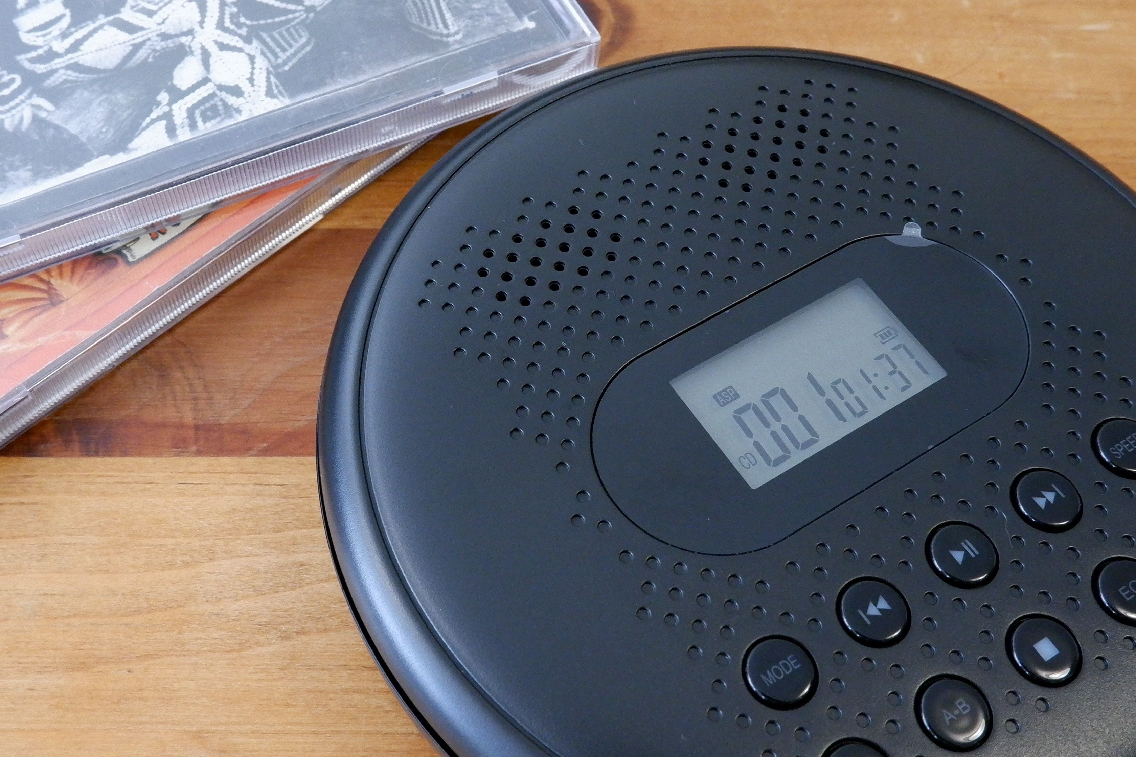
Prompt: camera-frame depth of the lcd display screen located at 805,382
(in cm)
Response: 23.0cm

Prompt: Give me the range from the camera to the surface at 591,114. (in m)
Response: 0.252m

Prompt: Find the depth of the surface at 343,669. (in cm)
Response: 23.5cm

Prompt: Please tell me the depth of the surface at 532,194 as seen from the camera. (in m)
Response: 0.244m

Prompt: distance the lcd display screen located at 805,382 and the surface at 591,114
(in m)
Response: 0.055m

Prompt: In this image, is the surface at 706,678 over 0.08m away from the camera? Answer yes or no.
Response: yes

